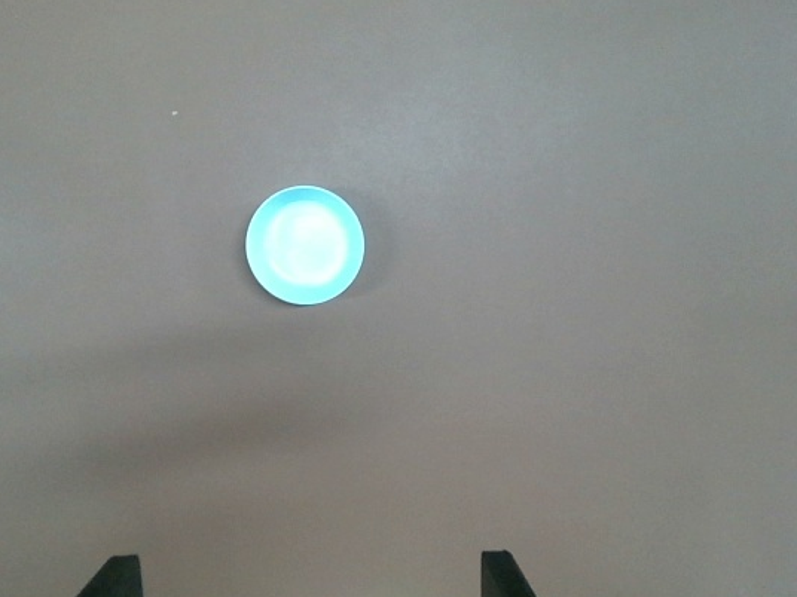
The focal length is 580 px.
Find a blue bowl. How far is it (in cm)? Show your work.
Position in the image: (302, 245)
Endpoints: (246, 245), (365, 245)
Apparent span = 365 - 246 = 119 px
Physical span ~ 12.4 cm
Distance = focal length * physical span / apparent span = 580 * 12.4 / 119 = 60.4 cm
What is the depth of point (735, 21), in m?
0.595
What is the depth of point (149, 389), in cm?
65.7
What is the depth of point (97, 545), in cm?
69.7
